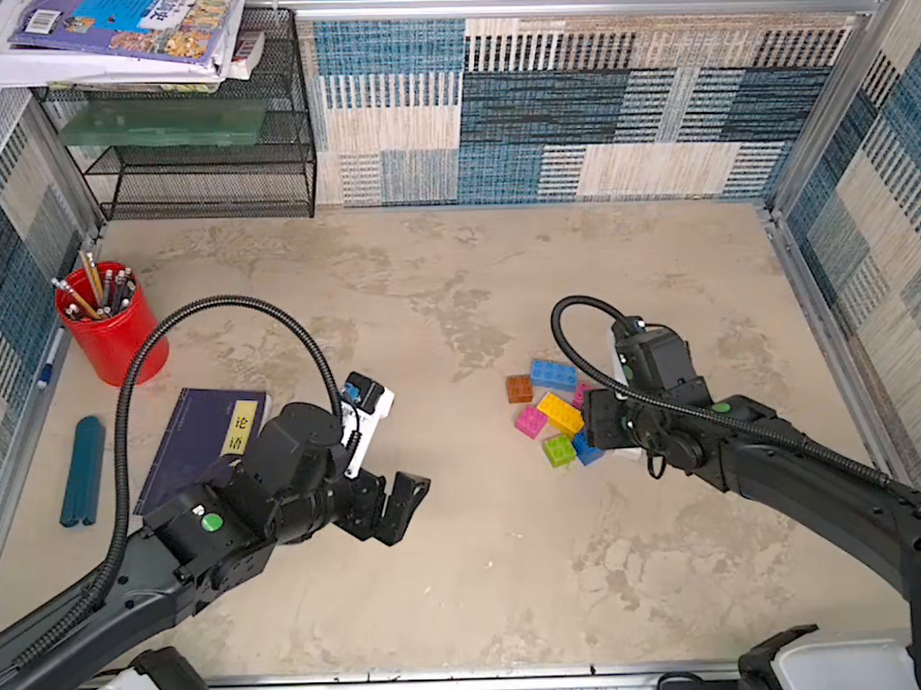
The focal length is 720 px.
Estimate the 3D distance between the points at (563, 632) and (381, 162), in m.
0.74
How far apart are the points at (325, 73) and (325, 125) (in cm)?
9.7
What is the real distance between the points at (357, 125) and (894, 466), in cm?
91.4
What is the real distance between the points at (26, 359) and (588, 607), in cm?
85.1
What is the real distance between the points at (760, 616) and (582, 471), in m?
0.25
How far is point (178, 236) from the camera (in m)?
1.21
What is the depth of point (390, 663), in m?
0.80
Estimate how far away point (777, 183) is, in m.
1.24
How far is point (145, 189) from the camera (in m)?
1.21
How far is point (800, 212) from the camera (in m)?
1.22
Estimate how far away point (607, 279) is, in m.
1.14
